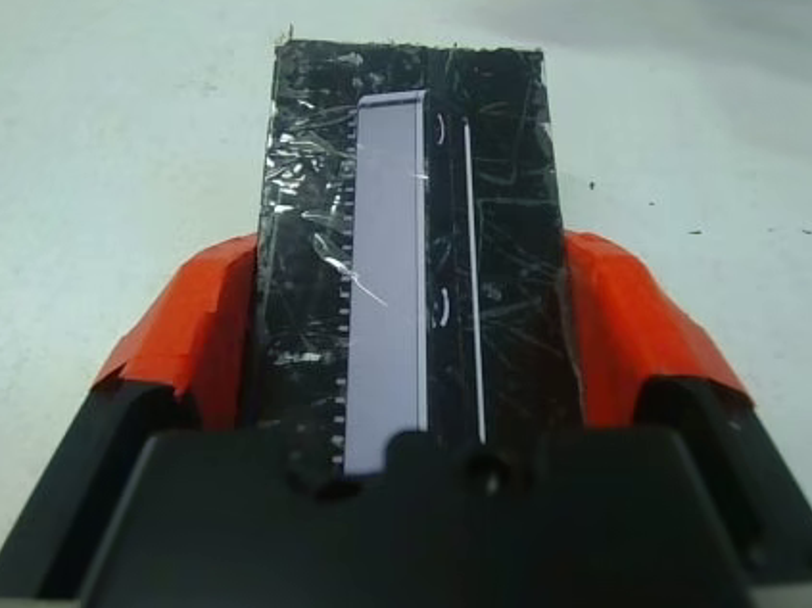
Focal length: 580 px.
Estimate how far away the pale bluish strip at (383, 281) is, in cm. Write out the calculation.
True span ≈ 1.4 cm
Endpoints: (352, 281), (425, 281)
Span in the image = 425 − 352 = 73 px
Distance = focal length × true span ÷ span in the image = 580 × 1.4 ÷ 73 = 11.1 cm
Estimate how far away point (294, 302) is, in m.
0.113
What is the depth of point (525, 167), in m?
0.127
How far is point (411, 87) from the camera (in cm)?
13.5
